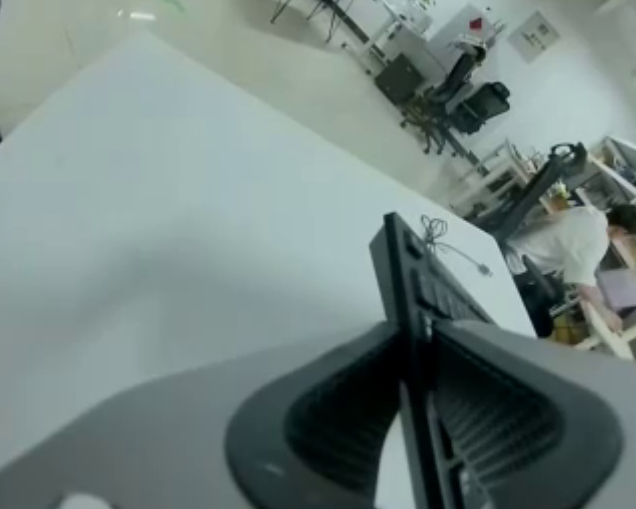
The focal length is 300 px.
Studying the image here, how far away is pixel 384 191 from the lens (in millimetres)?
468

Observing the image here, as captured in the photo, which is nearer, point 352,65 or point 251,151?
point 251,151

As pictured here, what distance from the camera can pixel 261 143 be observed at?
359 mm

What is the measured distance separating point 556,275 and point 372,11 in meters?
4.041

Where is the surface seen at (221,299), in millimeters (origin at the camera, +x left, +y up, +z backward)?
(77, -37, -256)

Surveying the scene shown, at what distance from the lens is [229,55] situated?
164.8 centimetres

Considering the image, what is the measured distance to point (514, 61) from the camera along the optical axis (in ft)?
8.544

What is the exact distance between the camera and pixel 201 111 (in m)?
0.322

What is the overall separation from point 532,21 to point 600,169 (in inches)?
79.20

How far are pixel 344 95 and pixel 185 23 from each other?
4.383 ft

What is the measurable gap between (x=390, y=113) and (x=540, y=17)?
7.702 ft

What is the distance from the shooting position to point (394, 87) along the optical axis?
278.5 cm

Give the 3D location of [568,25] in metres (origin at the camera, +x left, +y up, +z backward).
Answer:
(-2.850, 2.608, -2.061)

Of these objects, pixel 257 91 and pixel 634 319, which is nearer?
pixel 634 319

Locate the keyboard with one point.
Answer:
(406, 279)

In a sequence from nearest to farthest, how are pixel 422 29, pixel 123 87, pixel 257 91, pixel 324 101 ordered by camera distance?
pixel 123 87
pixel 257 91
pixel 324 101
pixel 422 29

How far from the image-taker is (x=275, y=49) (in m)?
2.004

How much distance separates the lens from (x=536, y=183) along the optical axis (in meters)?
1.108
